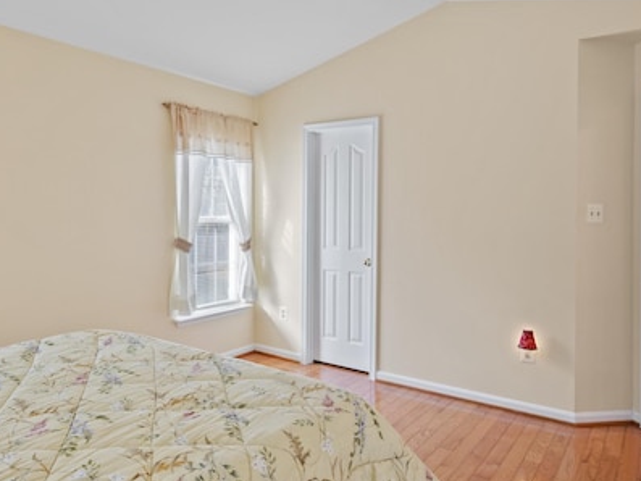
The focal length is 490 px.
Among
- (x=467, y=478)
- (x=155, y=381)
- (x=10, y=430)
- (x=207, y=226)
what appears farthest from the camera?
(x=207, y=226)

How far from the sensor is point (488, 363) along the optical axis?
347 cm

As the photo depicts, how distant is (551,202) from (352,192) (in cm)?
145

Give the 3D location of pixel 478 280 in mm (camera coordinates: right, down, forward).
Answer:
(1064, 273, 3486)

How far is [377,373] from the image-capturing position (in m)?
3.89

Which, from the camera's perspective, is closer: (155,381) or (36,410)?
(36,410)

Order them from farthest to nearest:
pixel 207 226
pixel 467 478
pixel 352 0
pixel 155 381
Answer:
pixel 207 226, pixel 352 0, pixel 467 478, pixel 155 381

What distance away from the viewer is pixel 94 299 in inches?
122

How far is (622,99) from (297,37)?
2112mm

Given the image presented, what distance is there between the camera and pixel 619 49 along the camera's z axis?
3185 mm

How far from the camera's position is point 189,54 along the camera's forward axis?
11.2 ft

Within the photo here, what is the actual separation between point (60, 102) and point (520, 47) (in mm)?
2930

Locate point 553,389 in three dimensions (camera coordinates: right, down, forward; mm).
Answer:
(1450, 947, 3275)

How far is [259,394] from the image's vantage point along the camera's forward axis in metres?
1.48

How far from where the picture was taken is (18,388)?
1.46 metres

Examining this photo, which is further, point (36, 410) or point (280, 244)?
point (280, 244)

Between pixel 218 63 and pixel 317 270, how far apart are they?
188 cm

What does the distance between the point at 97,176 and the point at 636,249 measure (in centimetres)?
344

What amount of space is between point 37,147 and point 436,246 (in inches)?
107

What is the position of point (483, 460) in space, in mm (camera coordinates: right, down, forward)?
(845, 1165, 2688)

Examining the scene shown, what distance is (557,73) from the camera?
3189mm

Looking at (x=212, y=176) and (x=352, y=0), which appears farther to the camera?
(x=212, y=176)

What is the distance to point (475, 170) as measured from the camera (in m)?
3.47
